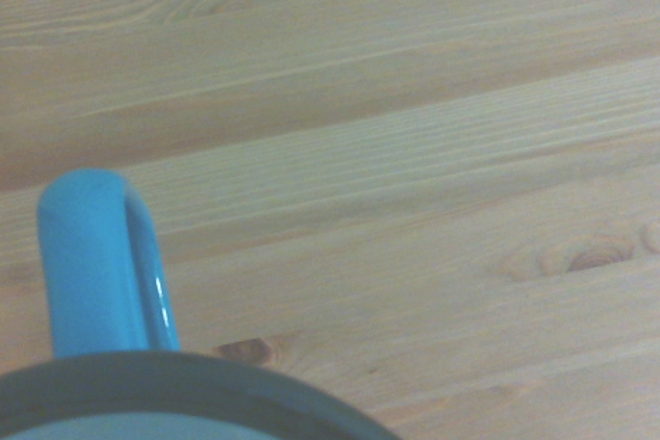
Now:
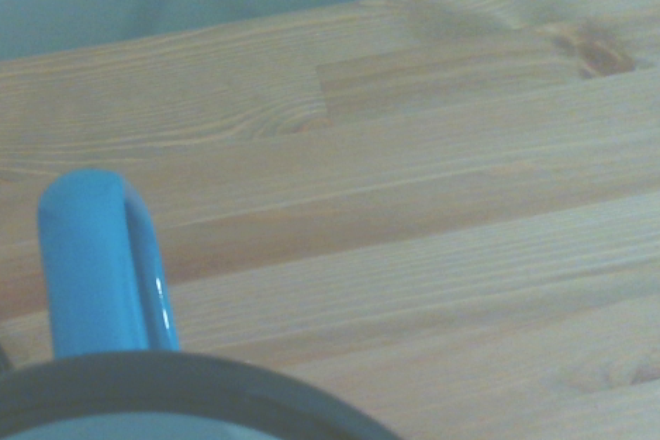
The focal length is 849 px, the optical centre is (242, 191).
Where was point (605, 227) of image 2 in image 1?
[546, 106]
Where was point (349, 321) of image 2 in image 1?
[263, 211]
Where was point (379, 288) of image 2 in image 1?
[296, 177]
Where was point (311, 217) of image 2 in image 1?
[226, 103]
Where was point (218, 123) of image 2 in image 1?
[128, 5]
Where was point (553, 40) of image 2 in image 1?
out of view
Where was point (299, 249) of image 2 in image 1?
[211, 138]
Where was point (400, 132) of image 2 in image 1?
[325, 11]
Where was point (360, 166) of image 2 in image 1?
[281, 48]
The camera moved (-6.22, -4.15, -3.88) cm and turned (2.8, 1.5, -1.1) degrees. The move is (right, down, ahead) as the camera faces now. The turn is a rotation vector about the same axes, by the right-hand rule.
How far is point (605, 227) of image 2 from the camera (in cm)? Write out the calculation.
In image 1: (546, 106)
Lens distortion: small
With the camera's turn undone = (546, 106) rotated by (-2.8, -1.5, 1.1) degrees = (521, 154)
Parallax in x = 521 - 605 = -84 px
Pixels from centre = 521 - 242 = 279 px
Depth = (focal length × move right - pixels from centre × move ahead) / parallax = (849 × (-6.22) - 279 × (-3.88)) / (-84) = (-5280.78 - (-1082.52)) / (-84) = -4198.26 / (-84) = 50.0 cm
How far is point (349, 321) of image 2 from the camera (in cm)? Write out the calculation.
In image 1: (263, 211)
Lens distortion: small
With the camera's turn undone = (263, 211) rotated by (-2.8, -1.5, 1.1) degrees = (240, 253)
Parallax in x = 240 - 349 = -109 px
Pixels from centre = 240 - 242 = -2 px
Depth = (focal length × move right - pixels from centre × move ahead) / parallax = (849 × (-6.22) - (-2) × (-3.88)) / (-109) = (-5280.78 - 7.76) / (-109) = -5288.54 / (-109) = 48.5 cm
